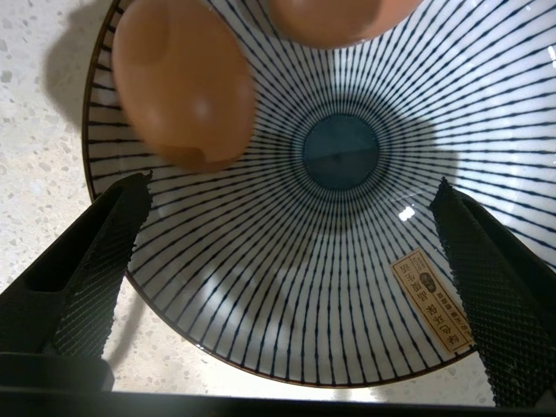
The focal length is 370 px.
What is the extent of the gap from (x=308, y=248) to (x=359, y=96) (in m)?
0.066

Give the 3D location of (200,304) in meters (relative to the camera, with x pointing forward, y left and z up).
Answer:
(0.149, 0.032, -0.039)

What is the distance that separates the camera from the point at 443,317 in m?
0.154

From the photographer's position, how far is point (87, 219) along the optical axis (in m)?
0.089

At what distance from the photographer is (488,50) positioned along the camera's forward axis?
0.451ft

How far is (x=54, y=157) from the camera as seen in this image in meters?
0.155

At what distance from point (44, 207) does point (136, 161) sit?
0.059 m

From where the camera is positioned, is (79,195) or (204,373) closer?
(79,195)

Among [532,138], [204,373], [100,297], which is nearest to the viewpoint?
[100,297]

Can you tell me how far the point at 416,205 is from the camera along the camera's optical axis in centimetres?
16.0

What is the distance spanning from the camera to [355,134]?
154 mm

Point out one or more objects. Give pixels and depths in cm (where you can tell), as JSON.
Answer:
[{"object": "smooth brown egg", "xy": [182, 87]}, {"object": "striped blue-white plate", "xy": [347, 278], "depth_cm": 16.3}]

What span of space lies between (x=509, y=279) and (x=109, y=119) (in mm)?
126

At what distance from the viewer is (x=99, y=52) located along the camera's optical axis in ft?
0.390

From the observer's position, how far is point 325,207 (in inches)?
6.31

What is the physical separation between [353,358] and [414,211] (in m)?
0.065

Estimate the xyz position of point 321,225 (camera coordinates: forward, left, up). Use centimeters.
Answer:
(16.2, -1.8, -0.7)
